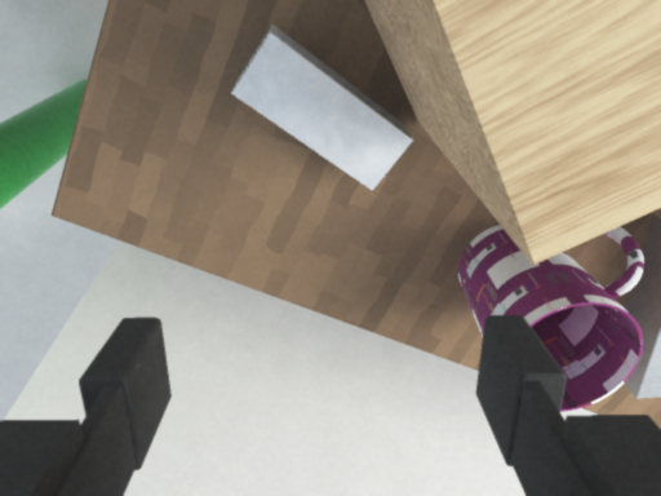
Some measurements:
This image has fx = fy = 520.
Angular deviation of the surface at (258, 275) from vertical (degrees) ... 90 degrees
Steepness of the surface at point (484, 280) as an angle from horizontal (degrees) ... 87 degrees
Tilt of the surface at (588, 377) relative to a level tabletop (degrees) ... 89 degrees
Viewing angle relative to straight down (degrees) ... 29 degrees
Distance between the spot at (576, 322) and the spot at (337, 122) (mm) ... 259 mm
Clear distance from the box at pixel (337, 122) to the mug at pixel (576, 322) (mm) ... 116 mm
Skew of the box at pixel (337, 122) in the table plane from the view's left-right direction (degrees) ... 36 degrees
